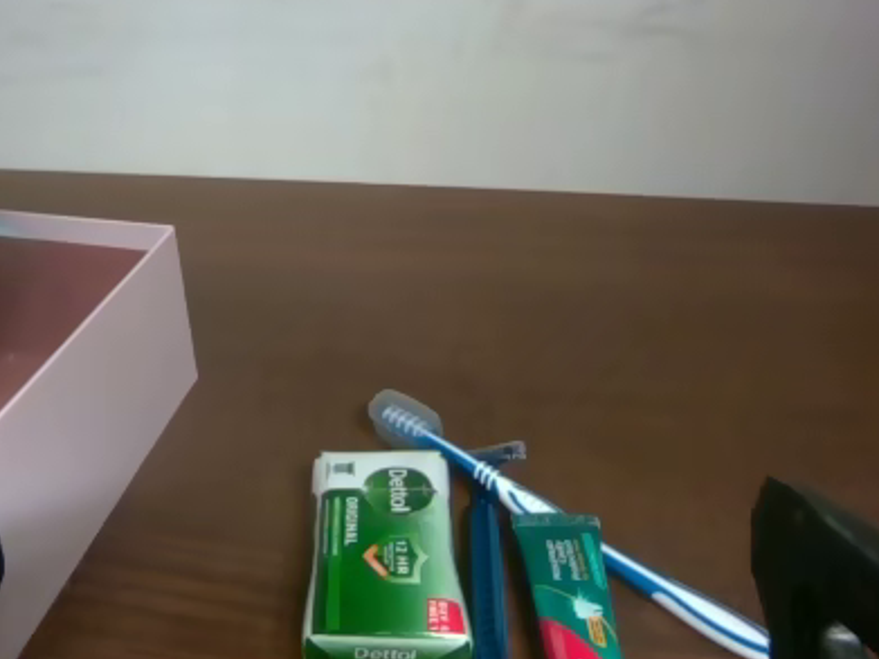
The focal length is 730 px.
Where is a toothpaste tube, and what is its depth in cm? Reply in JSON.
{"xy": [563, 592], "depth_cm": 25.6}
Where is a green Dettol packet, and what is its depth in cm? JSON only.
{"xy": [392, 558], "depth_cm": 25.6}
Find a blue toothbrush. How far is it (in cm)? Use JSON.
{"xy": [538, 502], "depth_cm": 29.9}
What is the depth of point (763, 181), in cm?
58.9
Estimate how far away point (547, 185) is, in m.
0.616
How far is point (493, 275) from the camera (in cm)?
49.7
